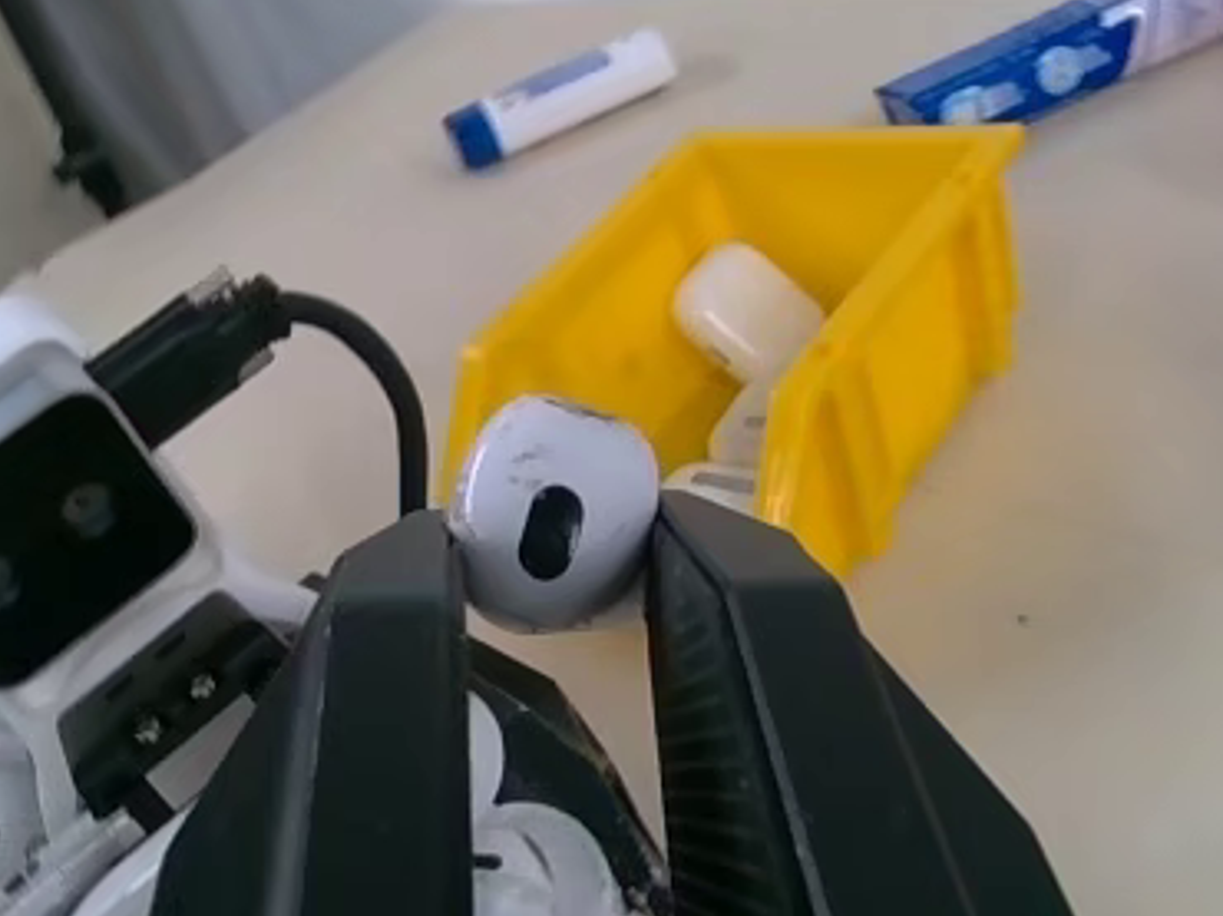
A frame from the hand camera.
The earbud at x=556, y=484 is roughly 15 mm across.
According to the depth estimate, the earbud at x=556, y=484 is 99 mm from the camera.
